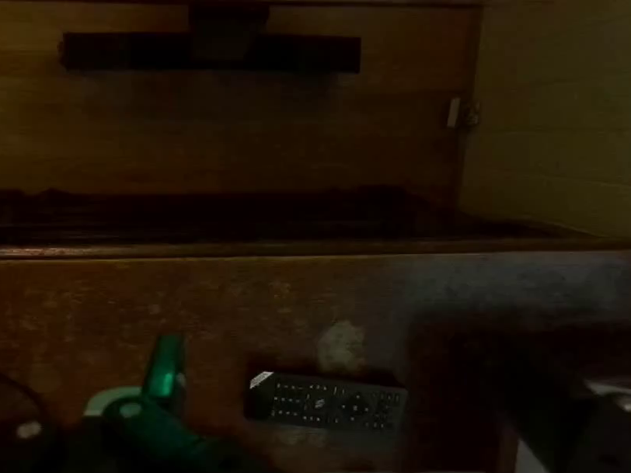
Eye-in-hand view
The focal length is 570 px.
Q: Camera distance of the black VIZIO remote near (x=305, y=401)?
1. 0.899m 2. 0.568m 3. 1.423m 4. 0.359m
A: 2. 0.568m
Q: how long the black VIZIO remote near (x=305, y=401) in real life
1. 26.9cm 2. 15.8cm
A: 2. 15.8cm
